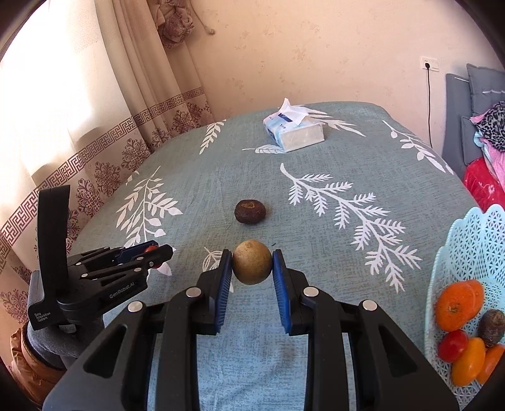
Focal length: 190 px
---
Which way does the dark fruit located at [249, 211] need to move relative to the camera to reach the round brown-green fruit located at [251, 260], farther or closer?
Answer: Closer
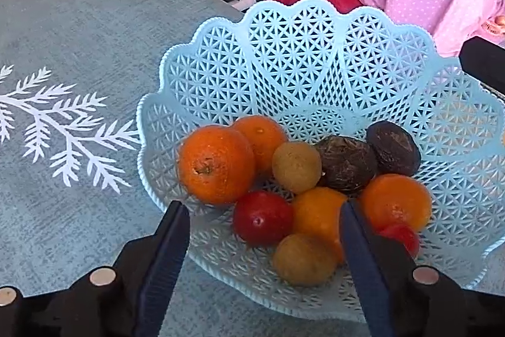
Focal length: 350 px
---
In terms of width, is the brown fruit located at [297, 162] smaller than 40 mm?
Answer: Yes
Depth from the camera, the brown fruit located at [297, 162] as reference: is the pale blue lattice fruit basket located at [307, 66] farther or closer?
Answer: Farther
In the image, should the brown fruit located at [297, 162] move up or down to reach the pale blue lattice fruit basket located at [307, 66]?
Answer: Up
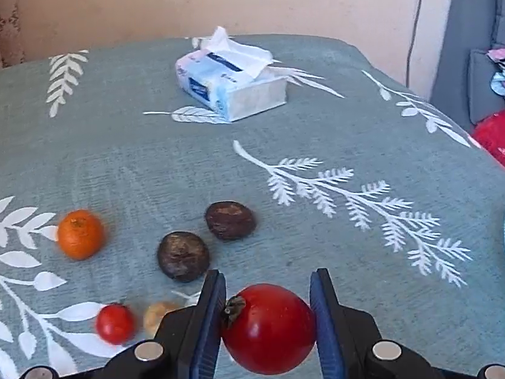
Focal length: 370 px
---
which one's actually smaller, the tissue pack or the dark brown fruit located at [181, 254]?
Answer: The dark brown fruit
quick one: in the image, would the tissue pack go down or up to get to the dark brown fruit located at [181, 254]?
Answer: Down
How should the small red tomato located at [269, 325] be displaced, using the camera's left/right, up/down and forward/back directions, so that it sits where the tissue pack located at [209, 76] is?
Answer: 72 mm left, 174 mm up, 344 mm forward
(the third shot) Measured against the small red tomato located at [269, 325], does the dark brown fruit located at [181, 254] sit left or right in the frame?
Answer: Left
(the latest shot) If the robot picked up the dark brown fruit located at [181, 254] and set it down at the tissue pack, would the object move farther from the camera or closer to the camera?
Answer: Farther
